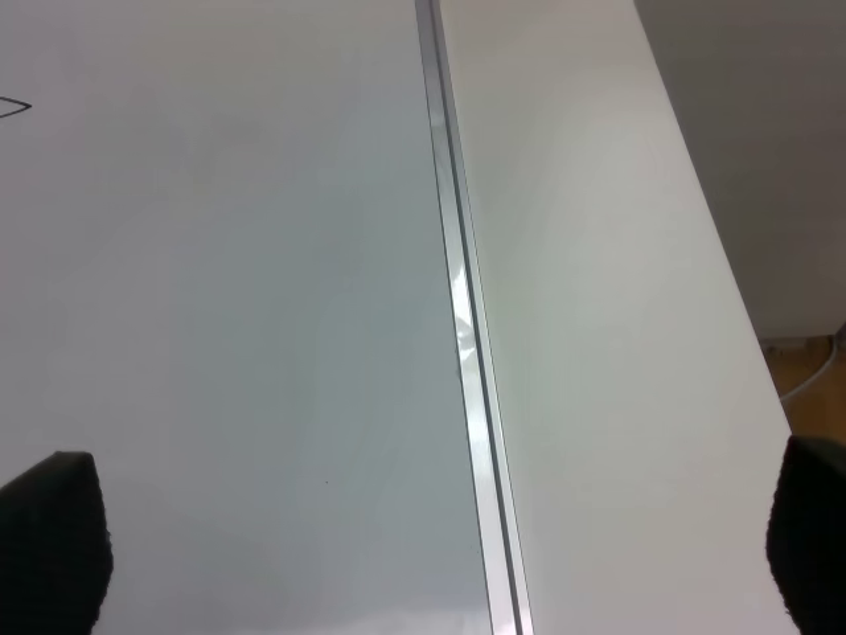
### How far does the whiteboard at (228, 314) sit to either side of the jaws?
4.0 inches to the left

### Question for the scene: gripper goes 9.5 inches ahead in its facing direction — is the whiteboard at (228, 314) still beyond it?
Yes

